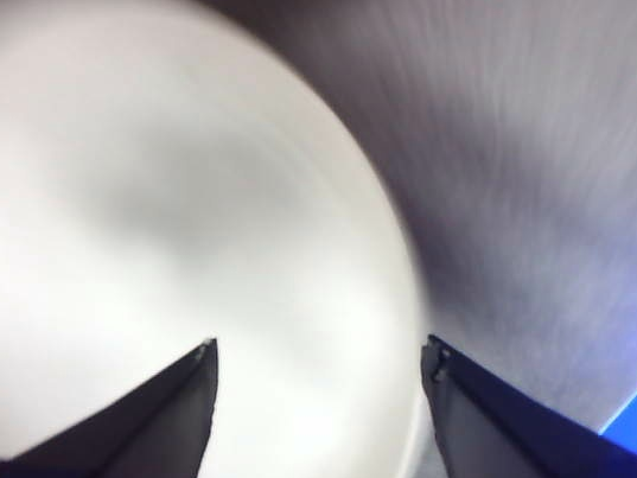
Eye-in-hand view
Q: Between point (547, 25) and the plate at pixel (112, 198), how far is it (inches)? Reply in plain English.
A: 6.0 inches
Q: Of the two, the plate at pixel (112, 198) and point (547, 25), which is closest to the camera? Reply in plain English.
A: Closer: point (547, 25)
Q: Compute the depth of point (32, 187) in camera coordinates. I need it in inches. Reply in plain English.
A: Point (32, 187) sits about 8.0 inches away.
Q: What's the range from the camera to point (310, 310) (inches)? Reply in plain English.
A: About 7.3 inches.
Q: Point (445, 375) — depth (inches)? Reply in plain English.
A: It's about 4.1 inches away.
Q: 10 inches: is point (322, 152) farther than that from the camera? Return a boolean.
A: False
Q: Estimate the distance between the camera and point (127, 206). I need it in inches. Reply in plain English.
A: Depth: 7.7 inches.
Q: Let me know the depth of point (431, 420). I need it in inches. Reply in plain English.
A: It's roughly 3.7 inches from the lens.
